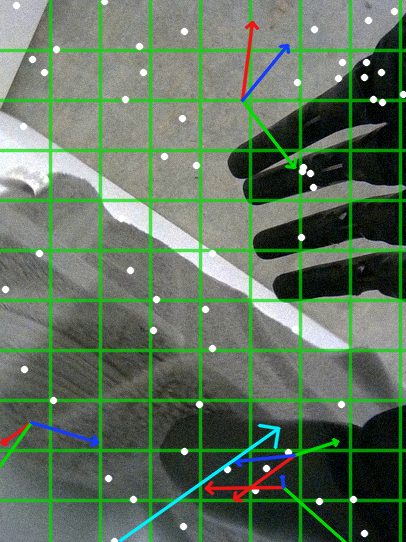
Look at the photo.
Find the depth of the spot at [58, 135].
61.3 cm

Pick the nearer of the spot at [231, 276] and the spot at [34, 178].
The spot at [34, 178]

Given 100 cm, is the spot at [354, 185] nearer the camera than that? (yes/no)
Yes

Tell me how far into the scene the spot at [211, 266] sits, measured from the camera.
60.5 cm

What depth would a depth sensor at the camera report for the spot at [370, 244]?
67.3 cm

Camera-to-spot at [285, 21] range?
55.1 cm

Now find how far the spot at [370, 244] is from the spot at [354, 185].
12.6 cm

